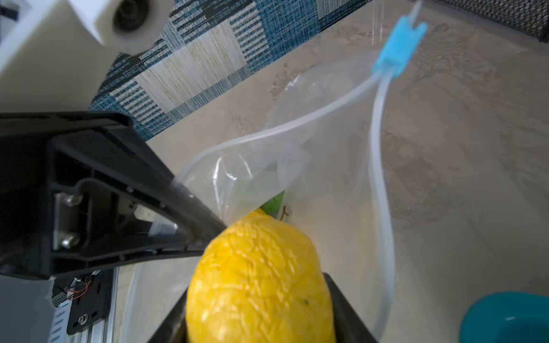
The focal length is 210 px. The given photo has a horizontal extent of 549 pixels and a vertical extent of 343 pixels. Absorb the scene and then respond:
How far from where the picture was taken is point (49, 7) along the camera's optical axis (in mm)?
70

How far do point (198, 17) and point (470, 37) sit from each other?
1.624ft

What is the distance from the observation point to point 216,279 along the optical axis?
68 mm

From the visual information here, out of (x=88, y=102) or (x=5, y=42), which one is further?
(x=88, y=102)

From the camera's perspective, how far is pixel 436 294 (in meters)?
0.220

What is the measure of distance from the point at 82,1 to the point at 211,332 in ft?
0.370

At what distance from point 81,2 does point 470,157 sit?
364mm

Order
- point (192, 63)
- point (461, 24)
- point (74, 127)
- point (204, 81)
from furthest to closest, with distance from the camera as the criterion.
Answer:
point (204, 81), point (192, 63), point (461, 24), point (74, 127)

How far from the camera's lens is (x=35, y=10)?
0.069m

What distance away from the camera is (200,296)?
2.66 inches

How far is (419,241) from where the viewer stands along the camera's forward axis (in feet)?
0.805

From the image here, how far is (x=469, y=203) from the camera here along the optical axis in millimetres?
249

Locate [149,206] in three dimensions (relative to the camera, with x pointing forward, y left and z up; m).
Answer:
(0.099, 0.059, -0.015)

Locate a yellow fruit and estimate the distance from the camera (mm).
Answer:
[260, 289], 66 mm

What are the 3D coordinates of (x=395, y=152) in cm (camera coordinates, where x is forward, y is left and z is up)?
(30.2, -16.3, 2.4)

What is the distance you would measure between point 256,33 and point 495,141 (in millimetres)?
479

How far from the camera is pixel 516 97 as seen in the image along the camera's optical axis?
0.948 ft

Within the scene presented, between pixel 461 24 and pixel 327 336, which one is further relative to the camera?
pixel 461 24
